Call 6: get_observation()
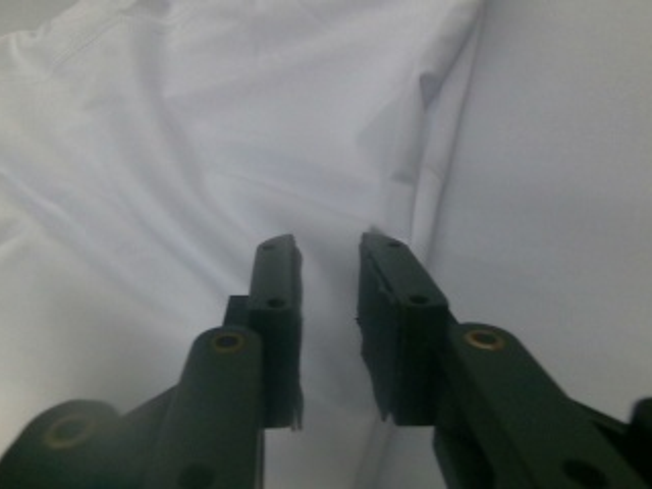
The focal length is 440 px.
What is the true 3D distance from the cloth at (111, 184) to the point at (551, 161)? 162mm.
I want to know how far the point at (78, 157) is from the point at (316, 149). 95mm.
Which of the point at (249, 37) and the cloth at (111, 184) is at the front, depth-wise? The cloth at (111, 184).
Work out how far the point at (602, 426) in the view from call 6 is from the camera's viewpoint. 65mm.
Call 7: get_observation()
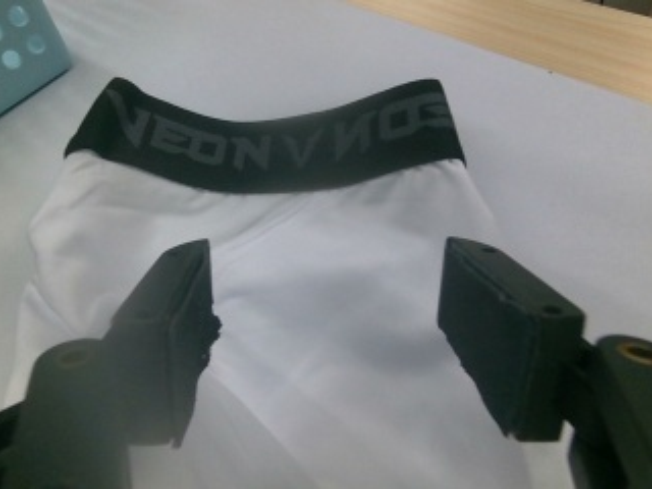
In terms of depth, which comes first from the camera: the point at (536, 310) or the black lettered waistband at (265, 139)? The point at (536, 310).
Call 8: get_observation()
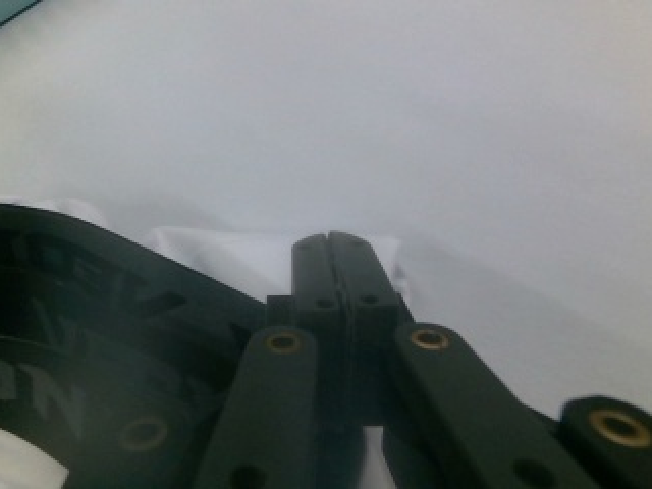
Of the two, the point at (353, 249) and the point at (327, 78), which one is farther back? The point at (327, 78).
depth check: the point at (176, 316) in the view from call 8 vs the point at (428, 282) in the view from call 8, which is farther The point at (428, 282) in the view from call 8.
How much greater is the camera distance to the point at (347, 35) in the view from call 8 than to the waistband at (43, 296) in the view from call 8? 119mm.
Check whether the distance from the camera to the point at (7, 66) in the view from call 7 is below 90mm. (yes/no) No.
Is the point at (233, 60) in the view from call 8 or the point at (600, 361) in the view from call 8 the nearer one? The point at (600, 361) in the view from call 8.
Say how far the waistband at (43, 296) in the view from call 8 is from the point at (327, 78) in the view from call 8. 153mm.
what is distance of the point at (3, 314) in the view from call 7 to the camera 163mm.
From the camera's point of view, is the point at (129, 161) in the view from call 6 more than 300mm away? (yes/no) No.
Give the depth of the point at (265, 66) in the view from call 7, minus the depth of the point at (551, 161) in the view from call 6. 68mm.
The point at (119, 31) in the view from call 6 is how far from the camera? 203mm.
